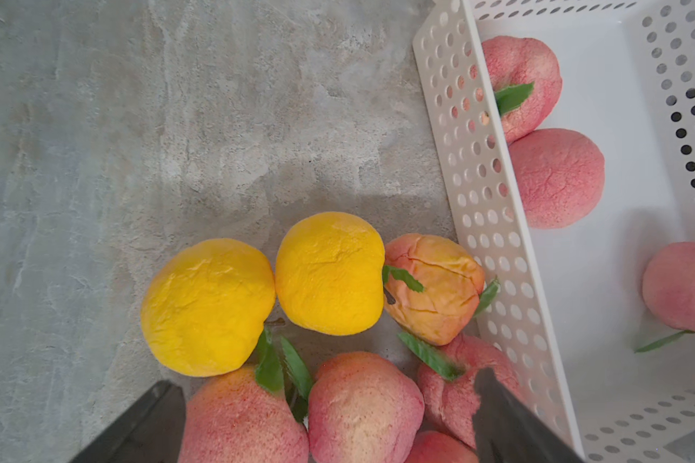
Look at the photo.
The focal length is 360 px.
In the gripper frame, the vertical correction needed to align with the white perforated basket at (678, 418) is 16 centimetres down.
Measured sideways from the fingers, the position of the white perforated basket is 24 centimetres right.
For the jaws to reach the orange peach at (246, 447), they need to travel 4 centimetres left, 10 centimetres down and 4 centimetres forward.
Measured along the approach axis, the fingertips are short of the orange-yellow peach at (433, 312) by 10 centimetres.
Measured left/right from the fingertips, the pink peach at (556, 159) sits 15 centimetres right.
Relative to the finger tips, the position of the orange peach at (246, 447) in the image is lower.
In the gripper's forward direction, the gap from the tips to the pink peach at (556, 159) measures 16 centimetres.
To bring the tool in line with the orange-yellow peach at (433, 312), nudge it right.
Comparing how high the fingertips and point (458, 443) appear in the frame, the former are higher.
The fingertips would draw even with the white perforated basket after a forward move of 9 centimetres.
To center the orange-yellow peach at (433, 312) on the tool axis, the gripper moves 6 centimetres right and 8 centimetres down.
